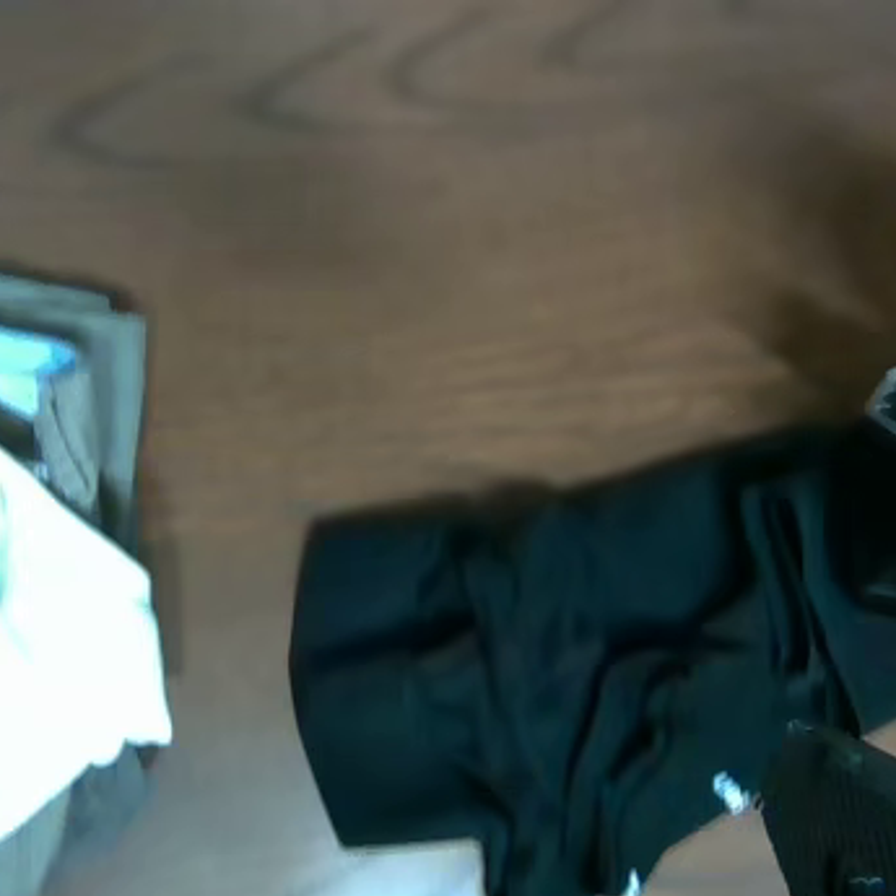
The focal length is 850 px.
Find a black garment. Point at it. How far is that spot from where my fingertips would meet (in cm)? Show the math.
Where the fingertips would meet: pixel (364, 767), depth ≈ 9.5 cm
Black garment: pixel (564, 660), depth ≈ 43.8 cm
Ahead = object depth - fingertip depth = 43.8 - 9.5 = 34.3 cm
Right of the fingertips ≈ 10.1 cm
Down from the fingertips ≈ 6.6 cm
Distance = √(ahead² + right² + down²) = √(34.3² + 10.1² + 6.6²) = 36.4 cm
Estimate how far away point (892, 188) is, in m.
0.547
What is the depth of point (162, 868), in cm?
42.5
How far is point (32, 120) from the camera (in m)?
0.490
